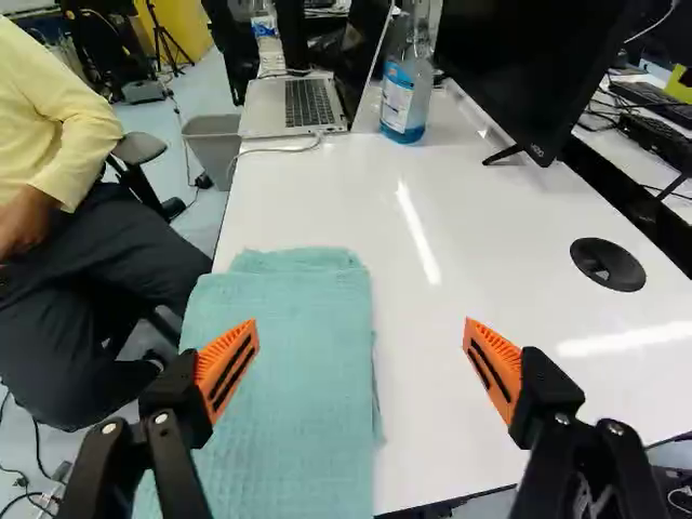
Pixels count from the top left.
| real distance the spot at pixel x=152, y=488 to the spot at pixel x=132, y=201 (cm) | 66 |
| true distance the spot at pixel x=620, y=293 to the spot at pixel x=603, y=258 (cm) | 5 |
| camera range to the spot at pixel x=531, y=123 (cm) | 41 |
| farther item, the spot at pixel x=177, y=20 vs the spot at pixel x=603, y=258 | spot at pixel x=177, y=20 |
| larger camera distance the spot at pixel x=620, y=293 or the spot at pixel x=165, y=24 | spot at pixel x=165, y=24 |
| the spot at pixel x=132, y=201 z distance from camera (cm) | 61 |
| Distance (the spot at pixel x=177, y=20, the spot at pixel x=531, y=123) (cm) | 392 |
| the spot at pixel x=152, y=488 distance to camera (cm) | 18 |
